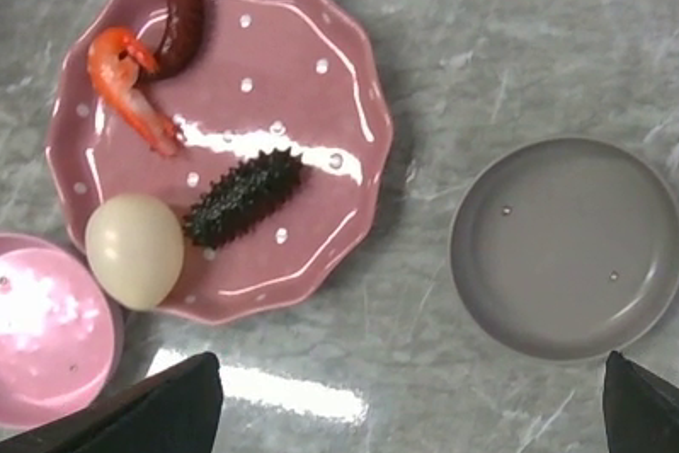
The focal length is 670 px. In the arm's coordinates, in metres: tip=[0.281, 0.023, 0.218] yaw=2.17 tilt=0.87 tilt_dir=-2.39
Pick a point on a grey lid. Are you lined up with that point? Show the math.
Grey lid: at (567, 244)
Where the gripper would land if lowered vertically: (494, 316)
Gap right in the image ≈ 0.037 m
Gap up in the image ≈ 0.036 m
Image right, in the arm's axes = (cos(yaw), sin(yaw)) = (cos(2.17), sin(2.17)) = (-0.564, 0.826)
Image up, in the arm's axes = (-sin(yaw), cos(yaw)) = (-0.826, -0.564)
Move = gap right × image right + gap up × image up = 0.037 × (-0.564, 0.826) + 0.036 × (-0.826, -0.564) = (-0.051, 0.010) m
Target = tip + move = (0.281, 0.023) + (-0.051, 0.010) = (0.230, 0.033) m
Distance to move = √((-0.051)² + 0.010²) = 0.052 m
Lined up (within 0.02 m)? 0.052 ≥ 0.02, so no
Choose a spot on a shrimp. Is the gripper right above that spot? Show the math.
Shrimp: at (118, 53)
Where the gripper would land if lowered vertically: (494, 316)
Gap right in the image ≈ -0.201 m
Gap up in the image ≈ 0.141 m
Image right, in the arm's axes = (cos(yaw), sin(yaw)) = (cos(2.17), sin(2.17)) = (-0.564, 0.826)
Image up, in the arm's axes = (-sin(yaw), cos(yaw)) = (-0.826, -0.564)
Move = gap right × image right + gap up × image up = -0.201 × (-0.564, 0.826) + 0.141 × (-0.826, -0.564) = (-0.003, -0.246) m
Target = tip + move = (0.281, 0.023) + (-0.003, -0.246) = (0.278, -0.223) m
Distance to move = √((-0.003)² + (-0.246)²) = 0.246 m
Lined up (within 0.02 m)? 0.246 ≥ 0.02, so no
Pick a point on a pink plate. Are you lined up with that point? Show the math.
Pink plate: at (279, 77)
Where the gripper would land if lowered vertically: (494, 316)
Gap right in the image ≈ -0.115 m
Gap up in the image ≈ 0.127 m
Image right, in the arm's axes = (cos(yaw), sin(yaw)) = (cos(2.17), sin(2.17)) = (-0.564, 0.826)
Image up, in the arm's axes = (-sin(yaw), cos(yaw)) = (-0.826, -0.564)
Move = gap right × image right + gap up × image up = -0.115 × (-0.564, 0.826) + 0.127 × (-0.826, -0.564) = (-0.040, -0.167) m
Target = tip + move = (0.281, 0.023) + (-0.040, -0.167) = (0.241, -0.144) m
Distance to move = √((-0.040)² + (-0.167)²) = 0.172 m
Lined up (within 0.02 m)? 0.172 ≥ 0.02, so no
